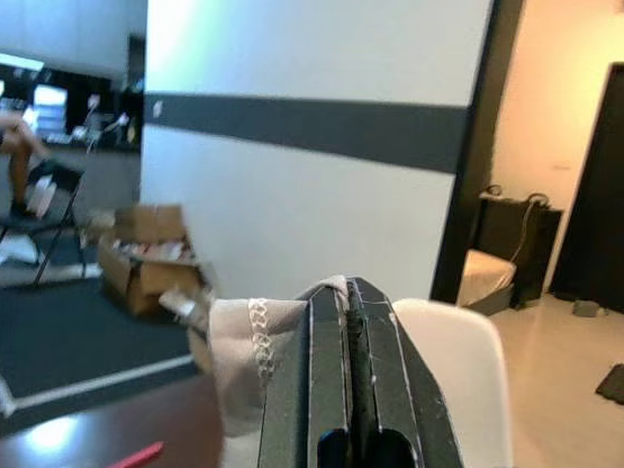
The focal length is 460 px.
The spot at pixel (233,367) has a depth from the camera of 11.2 cm.
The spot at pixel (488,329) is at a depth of 94.3 cm.
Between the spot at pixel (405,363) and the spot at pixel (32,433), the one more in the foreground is the spot at pixel (405,363).
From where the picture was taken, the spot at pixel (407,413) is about 7.1 cm away.
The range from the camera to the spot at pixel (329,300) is 9.1 cm.
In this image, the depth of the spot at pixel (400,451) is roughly 6.7 cm.
